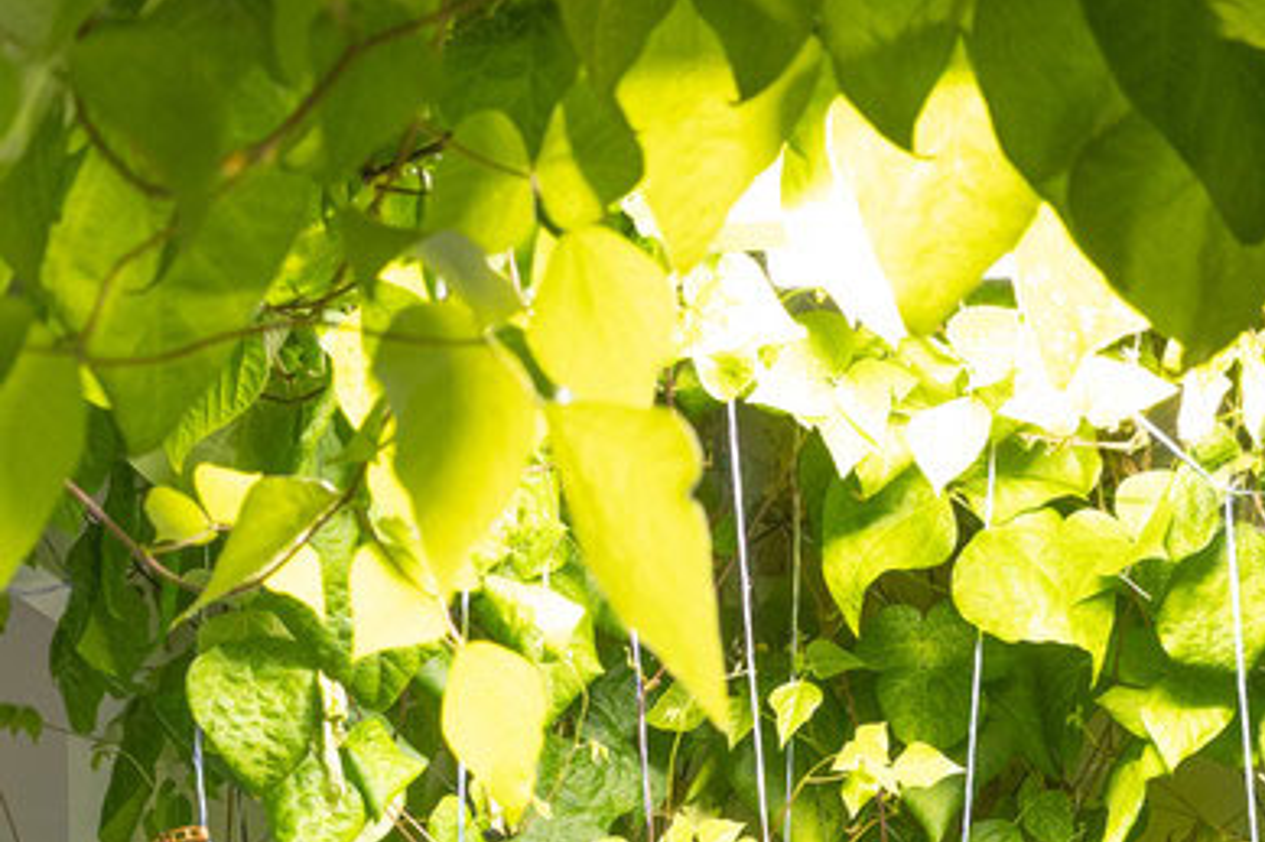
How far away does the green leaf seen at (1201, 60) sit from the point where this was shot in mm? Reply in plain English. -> I'd estimate 1100 mm.
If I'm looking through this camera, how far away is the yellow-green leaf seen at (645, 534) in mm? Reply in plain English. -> The depth is 1076 mm.
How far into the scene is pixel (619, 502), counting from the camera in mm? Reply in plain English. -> It's 1077 mm away.
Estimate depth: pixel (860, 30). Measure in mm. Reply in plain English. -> Around 1157 mm.
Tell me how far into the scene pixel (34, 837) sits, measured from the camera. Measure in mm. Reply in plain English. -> Estimated at 2496 mm.
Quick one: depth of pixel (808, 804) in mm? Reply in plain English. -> Around 2373 mm.
